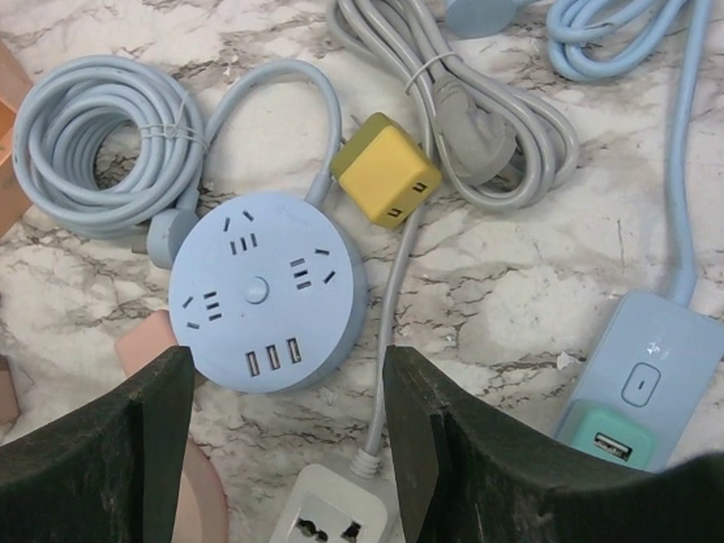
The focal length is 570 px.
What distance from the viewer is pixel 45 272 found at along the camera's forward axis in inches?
14.58

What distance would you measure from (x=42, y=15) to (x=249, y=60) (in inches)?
7.34

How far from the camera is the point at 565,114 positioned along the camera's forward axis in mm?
302

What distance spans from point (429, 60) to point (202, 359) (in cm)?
19.6

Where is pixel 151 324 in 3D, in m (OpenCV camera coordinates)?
(-0.120, 0.030, 0.314)

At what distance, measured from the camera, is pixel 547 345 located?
286 mm

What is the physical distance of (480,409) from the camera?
0.331ft

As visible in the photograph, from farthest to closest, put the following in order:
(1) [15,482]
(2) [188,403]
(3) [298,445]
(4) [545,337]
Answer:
(3) [298,445] → (4) [545,337] → (2) [188,403] → (1) [15,482]

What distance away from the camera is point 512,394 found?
0.286 metres

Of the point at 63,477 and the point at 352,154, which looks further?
the point at 352,154

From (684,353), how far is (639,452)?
2.51 inches

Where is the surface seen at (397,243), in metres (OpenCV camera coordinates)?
(0.018, -0.015, 0.313)

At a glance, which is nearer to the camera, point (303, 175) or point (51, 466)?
point (51, 466)

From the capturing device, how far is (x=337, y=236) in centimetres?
29.1

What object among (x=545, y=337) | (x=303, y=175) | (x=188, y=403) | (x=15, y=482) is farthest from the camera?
(x=303, y=175)

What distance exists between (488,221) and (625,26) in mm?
119

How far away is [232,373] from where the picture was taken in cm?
29.3

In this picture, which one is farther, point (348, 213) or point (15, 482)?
point (348, 213)

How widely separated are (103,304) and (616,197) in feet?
1.000

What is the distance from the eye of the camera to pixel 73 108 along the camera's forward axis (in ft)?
1.079

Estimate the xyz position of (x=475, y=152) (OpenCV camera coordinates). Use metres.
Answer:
(0.051, -0.054, 0.265)

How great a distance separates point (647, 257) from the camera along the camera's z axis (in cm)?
28.2

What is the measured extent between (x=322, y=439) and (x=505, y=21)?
24.2cm
